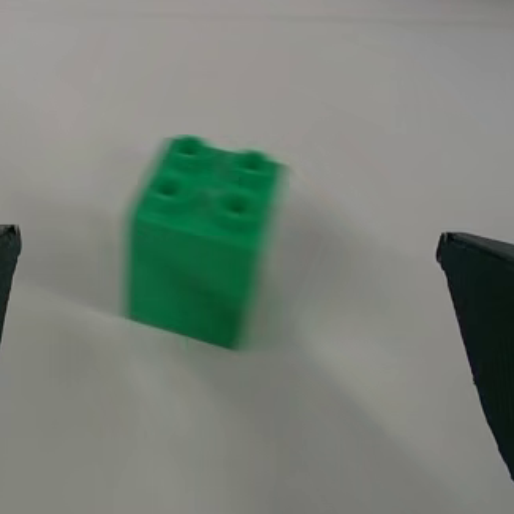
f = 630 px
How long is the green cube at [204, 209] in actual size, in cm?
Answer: 4.5cm
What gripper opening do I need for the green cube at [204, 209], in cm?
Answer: 2.9cm
